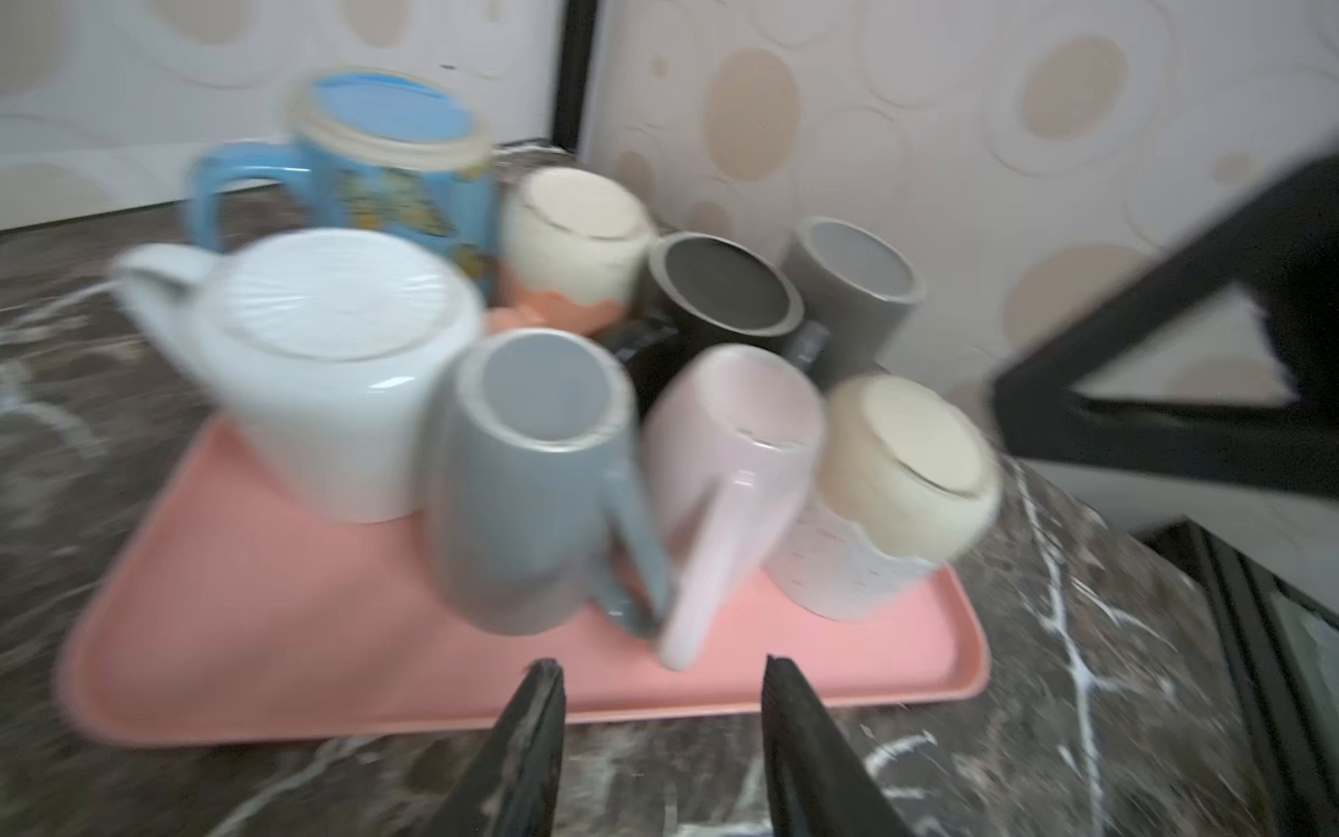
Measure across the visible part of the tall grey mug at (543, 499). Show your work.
Real size ≈ 11.4 cm
Endpoints: (523, 329), (559, 624)
Size in pixels = sqrt((559 - 523)^2 + (624 - 329)^2) = 297 px
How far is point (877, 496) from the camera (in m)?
0.194
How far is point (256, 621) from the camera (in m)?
0.174
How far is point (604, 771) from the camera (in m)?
0.180
